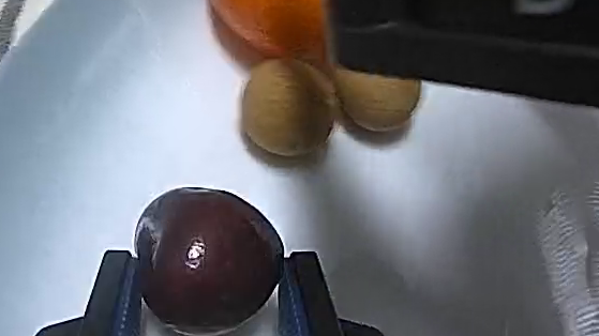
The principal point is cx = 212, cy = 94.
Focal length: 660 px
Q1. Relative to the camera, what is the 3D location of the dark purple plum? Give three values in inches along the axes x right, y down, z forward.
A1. [0.0, 1.0, 4.3]

